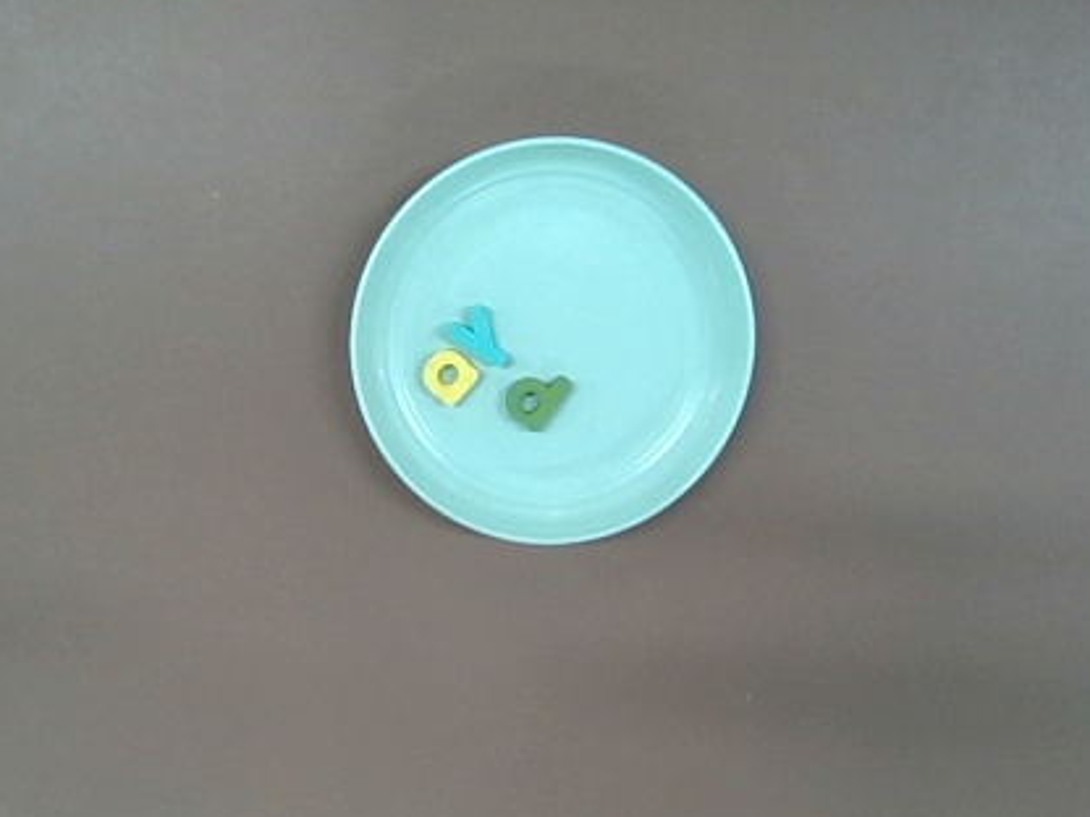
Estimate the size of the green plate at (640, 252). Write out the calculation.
Physical size ≈ 19.9 cm
Edges: (552, 137), (552, 543)
Size in the image = 543 - 137 = 406 px
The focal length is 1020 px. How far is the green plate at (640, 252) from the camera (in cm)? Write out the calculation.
Distance = focal length × physical size / size in the image = 1020 × 19.9 / 406 = 50.0 cm
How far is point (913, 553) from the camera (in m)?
0.546
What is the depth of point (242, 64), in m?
0.490
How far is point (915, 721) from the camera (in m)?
0.573
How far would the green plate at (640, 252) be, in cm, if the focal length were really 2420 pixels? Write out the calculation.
Distance = focal length × physical size / size in the image = 2420 × 19.9 / 406 = 118.6 cm
